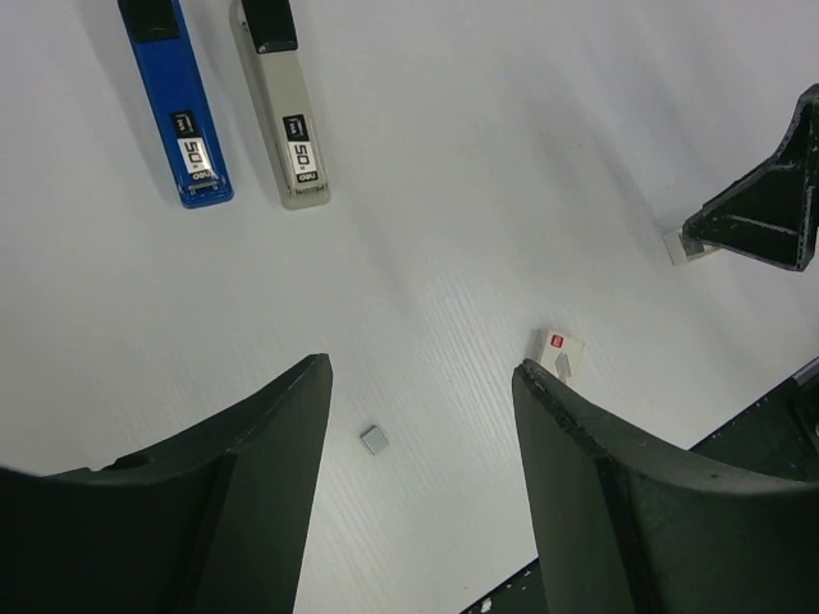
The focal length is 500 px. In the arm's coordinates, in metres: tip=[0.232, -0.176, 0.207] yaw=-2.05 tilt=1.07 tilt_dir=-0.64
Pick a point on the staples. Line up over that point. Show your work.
Staples: at (374, 441)
Spot straight below the gripper: (340, 386)
Error right in the image: about 0.022 m
Error up in the image: about -0.036 m
Image right, in the arm's axes = (cos(yaw), sin(yaw)) = (cos(-2.05), sin(-2.05)) = (-0.461, -0.887)
Image up, in the arm's axes = (-sin(yaw), cos(yaw)) = (0.887, -0.461)
Move = error right * image right + error up * image up = 0.022 * (-0.461, -0.887) + (-0.036) * (0.887, -0.461) = (-0.042, -0.003) m
Target = tip + move = (0.232, -0.176) + (-0.042, -0.003) = (0.190, -0.179) m
Length of the move = sqrt((-0.042)^2 + (-0.003)^2) = 0.042 m
Lined up before moving (within 0.02 m)? 0.042 >= 0.02, so no
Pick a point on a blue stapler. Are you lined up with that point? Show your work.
Blue stapler: at (181, 115)
Spot straight below the gripper: (340, 386)
Error right in the image: about -0.103 m
Error up in the image: about 0.152 m
Image right, in the arm's axes = (cos(yaw), sin(yaw)) = (cos(-2.05), sin(-2.05)) = (-0.461, -0.887)
Image up, in the arm's axes = (-sin(yaw), cos(yaw)) = (0.887, -0.461)
Move = error right * image right + error up * image up = -0.103 * (-0.461, -0.887) + 0.152 * (0.887, -0.461) = (0.182, 0.021) m
Target = tip + move = (0.232, -0.176) + (0.182, 0.021) = (0.414, -0.155) m
Length of the move = sqrt(0.182^2 + 0.021^2) = 0.183 m
Lined up (within 0.02 m)? 0.183 >= 0.02, so no
